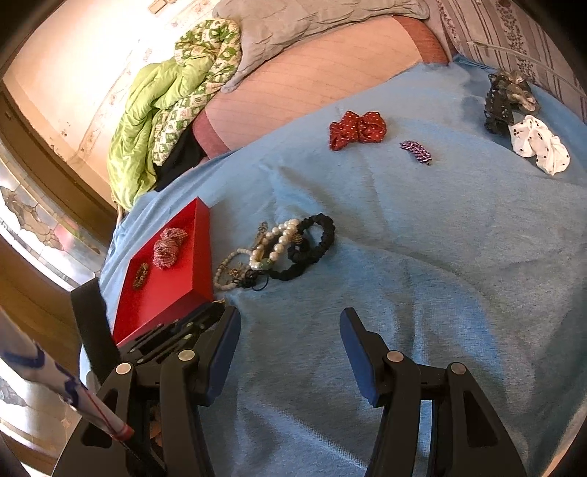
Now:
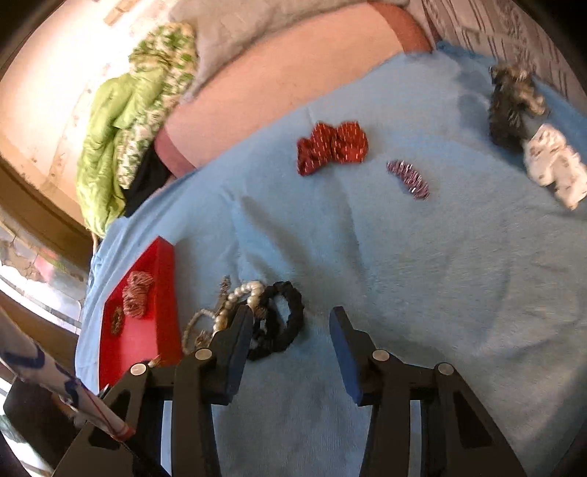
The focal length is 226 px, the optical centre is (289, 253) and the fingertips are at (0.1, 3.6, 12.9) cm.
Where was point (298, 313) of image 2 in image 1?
[330, 232]
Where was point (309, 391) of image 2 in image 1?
[337, 298]
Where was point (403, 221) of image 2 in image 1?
[413, 179]
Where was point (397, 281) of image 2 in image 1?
[408, 215]
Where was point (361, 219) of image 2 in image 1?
[380, 179]
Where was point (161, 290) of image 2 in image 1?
[196, 239]
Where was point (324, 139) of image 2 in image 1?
[352, 122]
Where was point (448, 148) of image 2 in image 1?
[451, 133]
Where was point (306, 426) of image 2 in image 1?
[333, 332]
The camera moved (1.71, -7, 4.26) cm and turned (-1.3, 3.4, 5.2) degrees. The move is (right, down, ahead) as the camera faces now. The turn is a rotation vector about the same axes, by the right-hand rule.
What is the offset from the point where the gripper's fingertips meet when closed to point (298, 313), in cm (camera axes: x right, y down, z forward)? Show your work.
In image 1: (330, 232)
Lens distortion: small
Without the rotation = (330, 232) rotated by (1.3, -3.4, -5.2) degrees = (314, 224)
Disparity in y = 224 - 313 = -89 px
Pixels from centre = 224 - 253 = -29 px
Depth = (focal length * move down - pixels from centre * move ahead) / disparity = (226 * (-7) - (-29) * 4.26) / (-89) = (-1582 - (-123.54)) / (-89) = -1458.46 / (-89) = 16.4 cm
Right of the camera ≈ 0.7 cm
Down from the camera ≈ 4.5 cm
Offset = (right, down, depth) - fingertips = (0.7, 4.5, 16.4) - (0.1, 3.6, 12.9) = (0.6, 0.9, 3.5) cm
Between the fingers? no
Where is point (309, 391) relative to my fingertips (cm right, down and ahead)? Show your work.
In image 1: (337, 298)
Lens distortion: too large to triangulate
Depth ≈ 14.2 cm
Right of the camera ≈ 1.5 cm
Down from the camera ≈ 10.1 cm
Offset = (right, down, depth) - fingertips = (1.5, 10.1, 14.2) - (0.1, 3.6, 12.9) = (1.4, 6.5, 1.3) cm
Between the fingers? no
